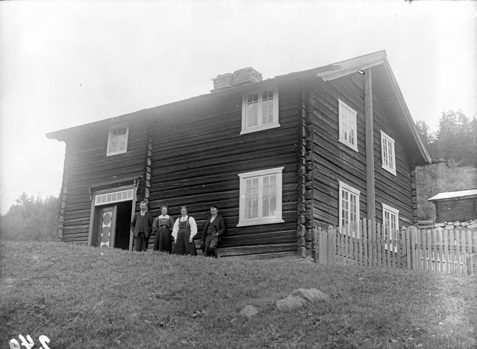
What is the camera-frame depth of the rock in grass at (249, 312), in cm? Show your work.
Edge pixels: (239, 312), (258, 312)
Real size across the view ≈ 36.0 cm
Size in the image = 258 − 239 = 19 px
Focal length ≈ 590 px
Depth = focal length × real size / size in the image = 590 × 36.0 / 19 = 1117.9 cm
